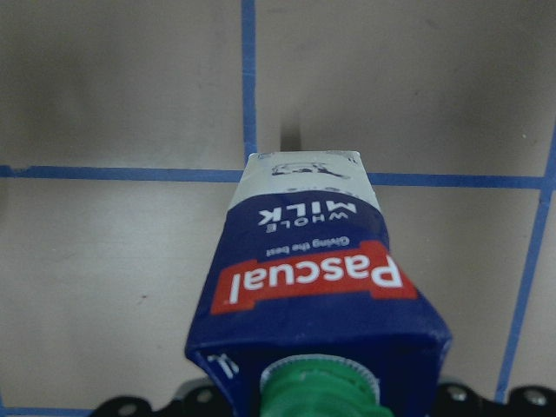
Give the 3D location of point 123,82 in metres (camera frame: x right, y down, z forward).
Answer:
(-0.115, -0.093, 0.298)

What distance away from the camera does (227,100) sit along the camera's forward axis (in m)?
0.302

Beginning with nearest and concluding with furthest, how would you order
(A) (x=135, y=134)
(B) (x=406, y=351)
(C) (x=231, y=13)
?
(B) (x=406, y=351), (C) (x=231, y=13), (A) (x=135, y=134)

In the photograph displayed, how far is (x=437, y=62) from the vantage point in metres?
0.293

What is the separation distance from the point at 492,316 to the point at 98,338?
352mm

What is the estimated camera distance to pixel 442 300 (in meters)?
0.352

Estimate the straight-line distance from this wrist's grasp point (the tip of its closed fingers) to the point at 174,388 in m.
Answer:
0.271

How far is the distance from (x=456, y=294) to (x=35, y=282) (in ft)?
1.196

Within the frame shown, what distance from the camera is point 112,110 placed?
304mm

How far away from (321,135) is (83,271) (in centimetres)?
23.0

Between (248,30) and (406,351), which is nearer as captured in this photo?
(406,351)

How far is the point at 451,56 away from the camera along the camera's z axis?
0.292m

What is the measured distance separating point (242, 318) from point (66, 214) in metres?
0.275

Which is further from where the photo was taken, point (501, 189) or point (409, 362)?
point (501, 189)

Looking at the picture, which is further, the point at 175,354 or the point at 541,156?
the point at 175,354

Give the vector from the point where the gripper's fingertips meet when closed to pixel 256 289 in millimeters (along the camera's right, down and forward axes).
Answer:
(-19, -34, -41)

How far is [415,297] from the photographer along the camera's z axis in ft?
0.363

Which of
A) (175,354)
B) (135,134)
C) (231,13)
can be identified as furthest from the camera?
(175,354)

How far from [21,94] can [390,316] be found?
317 mm

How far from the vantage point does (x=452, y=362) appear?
14.63 inches

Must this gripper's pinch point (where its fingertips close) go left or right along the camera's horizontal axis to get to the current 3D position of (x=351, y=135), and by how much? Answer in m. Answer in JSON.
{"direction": "right", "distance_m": 0.043}

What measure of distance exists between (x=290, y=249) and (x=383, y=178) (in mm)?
202

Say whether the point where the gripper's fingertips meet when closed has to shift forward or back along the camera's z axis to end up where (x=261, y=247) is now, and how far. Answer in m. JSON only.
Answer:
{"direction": "back", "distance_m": 0.020}

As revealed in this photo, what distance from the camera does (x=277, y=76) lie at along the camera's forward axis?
0.974 ft

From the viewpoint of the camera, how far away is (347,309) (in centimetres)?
10.9

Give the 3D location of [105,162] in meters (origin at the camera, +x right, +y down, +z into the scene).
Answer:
(-0.136, -0.036, 0.316)

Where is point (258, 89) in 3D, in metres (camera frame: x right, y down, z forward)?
(-0.016, -0.088, 0.300)
